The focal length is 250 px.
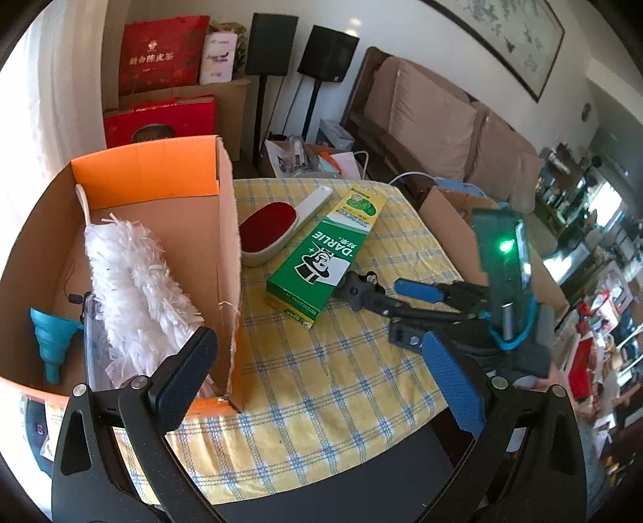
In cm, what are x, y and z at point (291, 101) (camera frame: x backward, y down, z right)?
(-91.6, -68.3, -11.8)

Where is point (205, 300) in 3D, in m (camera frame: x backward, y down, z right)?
(-0.229, 0.042, -0.114)

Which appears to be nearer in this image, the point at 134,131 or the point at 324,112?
the point at 134,131

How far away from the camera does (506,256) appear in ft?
0.37

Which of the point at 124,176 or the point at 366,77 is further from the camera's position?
the point at 366,77

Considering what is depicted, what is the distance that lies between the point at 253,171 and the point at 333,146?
1.387ft

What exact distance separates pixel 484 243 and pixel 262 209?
25.2cm

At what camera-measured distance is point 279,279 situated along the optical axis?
0.730 ft

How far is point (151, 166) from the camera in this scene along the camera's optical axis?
0.838ft

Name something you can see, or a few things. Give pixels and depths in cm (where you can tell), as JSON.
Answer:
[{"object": "teal funnel", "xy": [52, 338]}, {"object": "white duster", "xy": [133, 282], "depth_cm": 16.2}, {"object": "knob", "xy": [360, 288]}, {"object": "orange box", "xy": [149, 177], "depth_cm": 26.5}]

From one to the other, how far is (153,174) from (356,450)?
39.1 cm

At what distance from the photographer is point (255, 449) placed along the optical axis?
15.4cm

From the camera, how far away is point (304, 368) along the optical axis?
0.21 meters

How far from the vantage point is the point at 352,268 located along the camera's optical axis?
0.31 m

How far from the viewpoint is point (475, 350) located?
0.390 feet

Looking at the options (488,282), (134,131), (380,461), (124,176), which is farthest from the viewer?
(134,131)

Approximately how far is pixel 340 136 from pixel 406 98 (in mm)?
331

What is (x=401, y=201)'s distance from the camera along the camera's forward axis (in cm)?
45.9
